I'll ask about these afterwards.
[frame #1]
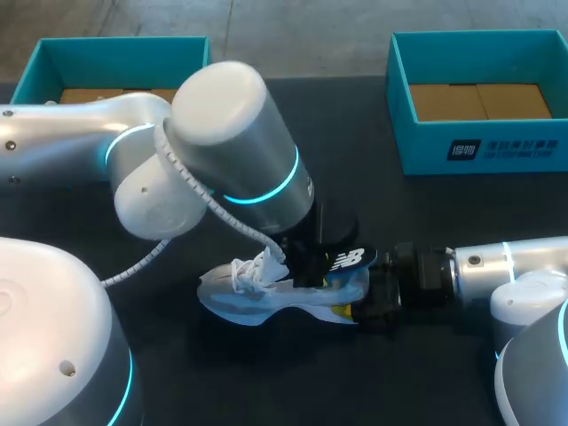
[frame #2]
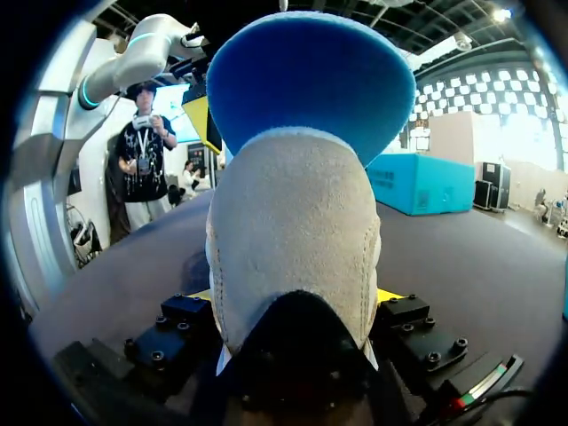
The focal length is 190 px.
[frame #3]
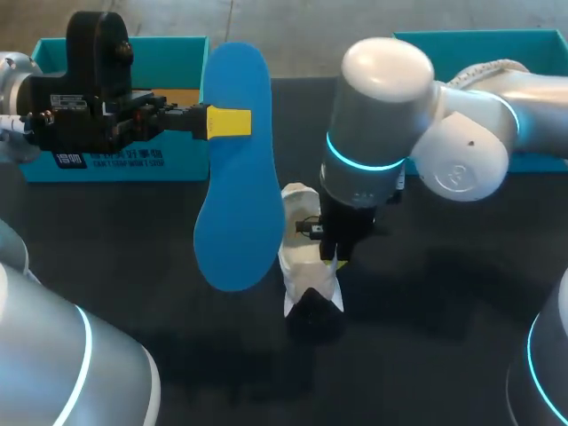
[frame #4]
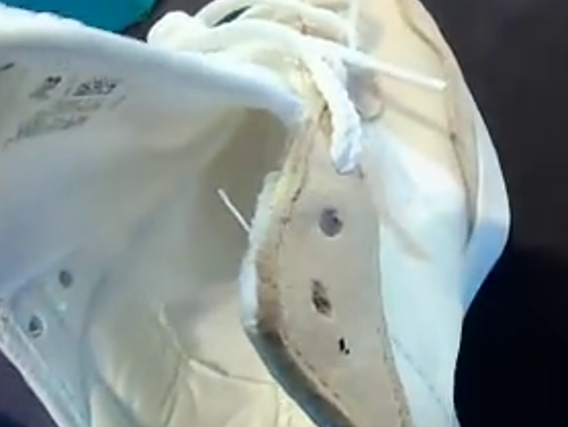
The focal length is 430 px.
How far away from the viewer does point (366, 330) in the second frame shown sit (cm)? 6.3
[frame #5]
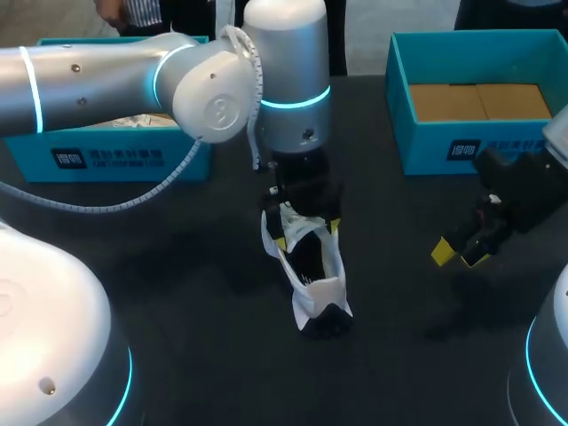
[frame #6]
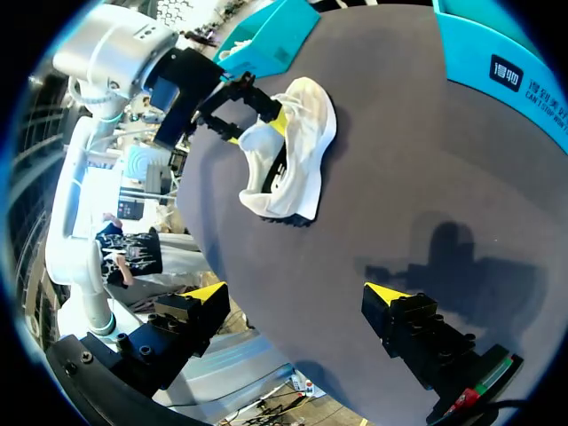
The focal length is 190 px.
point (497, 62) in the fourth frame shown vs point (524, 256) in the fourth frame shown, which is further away point (497, 62) in the fourth frame shown
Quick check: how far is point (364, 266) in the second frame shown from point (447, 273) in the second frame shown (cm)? 18.6
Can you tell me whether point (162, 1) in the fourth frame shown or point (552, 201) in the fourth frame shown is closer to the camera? point (552, 201) in the fourth frame shown
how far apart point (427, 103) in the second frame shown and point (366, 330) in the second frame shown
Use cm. 695.3
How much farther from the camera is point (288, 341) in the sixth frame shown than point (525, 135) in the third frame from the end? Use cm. 15.3
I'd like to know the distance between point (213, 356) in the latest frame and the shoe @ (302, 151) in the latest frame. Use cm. 69.1
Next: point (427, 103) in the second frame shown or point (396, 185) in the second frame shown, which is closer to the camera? point (396, 185) in the second frame shown
